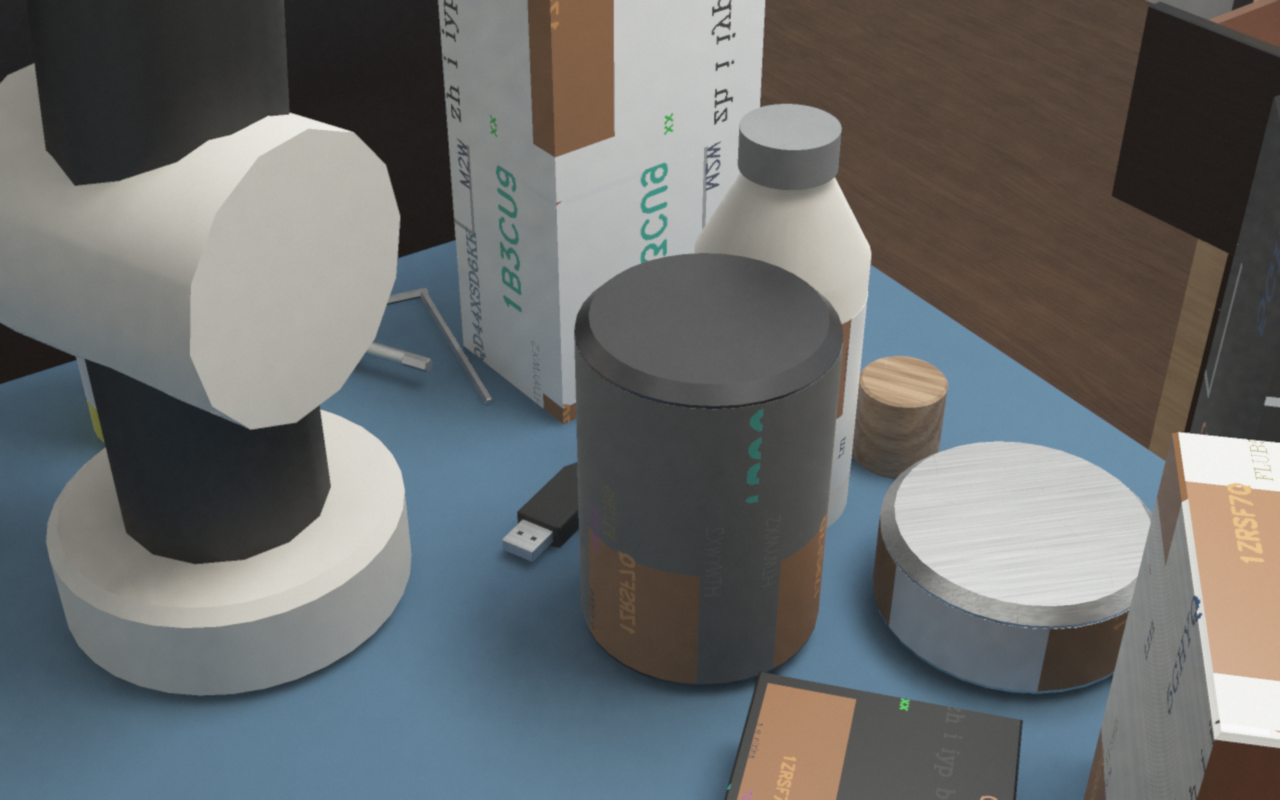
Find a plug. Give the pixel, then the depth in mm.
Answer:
(546,517), 534 mm

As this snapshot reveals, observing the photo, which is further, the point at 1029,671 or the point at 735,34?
the point at 735,34

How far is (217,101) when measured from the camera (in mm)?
403

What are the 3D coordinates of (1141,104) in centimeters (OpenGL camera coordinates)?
(34.7, 20.5, -113.0)

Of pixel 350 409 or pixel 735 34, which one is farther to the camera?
pixel 350 409

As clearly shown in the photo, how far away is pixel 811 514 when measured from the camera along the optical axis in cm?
46.0

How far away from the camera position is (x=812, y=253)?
1.579 feet

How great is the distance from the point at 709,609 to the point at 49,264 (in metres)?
0.200

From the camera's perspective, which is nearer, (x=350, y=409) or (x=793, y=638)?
(x=793, y=638)

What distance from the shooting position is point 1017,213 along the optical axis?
8.006 ft

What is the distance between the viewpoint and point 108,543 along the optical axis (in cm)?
48.4

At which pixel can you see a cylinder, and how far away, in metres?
(898, 414), 0.548 metres

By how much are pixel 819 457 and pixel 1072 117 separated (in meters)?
2.397

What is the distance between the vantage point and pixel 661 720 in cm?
47.4

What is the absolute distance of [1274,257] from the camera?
32.4cm

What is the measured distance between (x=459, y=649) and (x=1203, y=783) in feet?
1.007

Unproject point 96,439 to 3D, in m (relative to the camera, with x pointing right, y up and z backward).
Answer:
(-0.194, -0.014, -0.583)

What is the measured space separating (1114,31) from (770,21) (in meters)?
0.629

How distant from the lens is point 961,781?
0.418 metres
